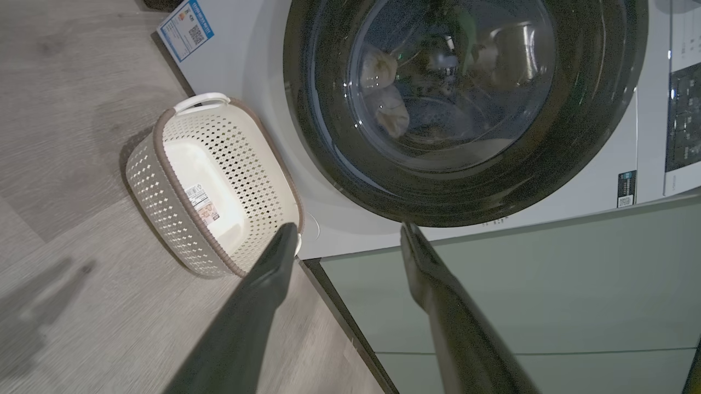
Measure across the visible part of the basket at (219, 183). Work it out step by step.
True size ≈ 23.9 cm
Endpoints: (153, 225), (274, 149)
Size in pixels = √((274 - 153)² + (225 - 149)²) = 143 px
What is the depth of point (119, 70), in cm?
45.4
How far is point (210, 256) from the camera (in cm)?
38.8
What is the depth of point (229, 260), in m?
0.385
